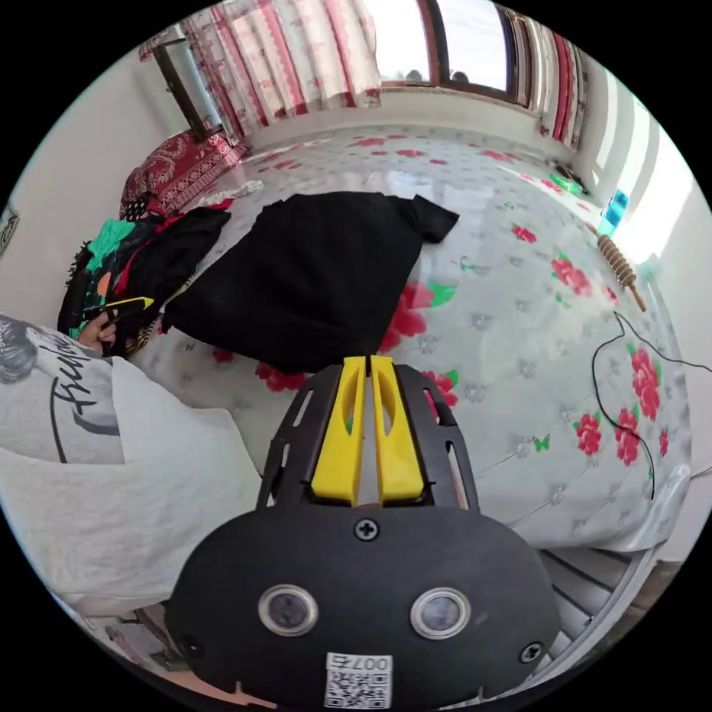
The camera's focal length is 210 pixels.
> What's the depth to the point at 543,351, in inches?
That's 15.0 in.
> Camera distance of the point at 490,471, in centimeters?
Roughly 30.8 cm.
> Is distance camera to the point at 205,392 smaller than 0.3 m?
No.
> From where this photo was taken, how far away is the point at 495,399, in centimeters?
Maybe 36.3 cm.
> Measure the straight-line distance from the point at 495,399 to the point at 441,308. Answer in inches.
Roughly 9.2 in.
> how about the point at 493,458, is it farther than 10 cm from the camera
Yes.
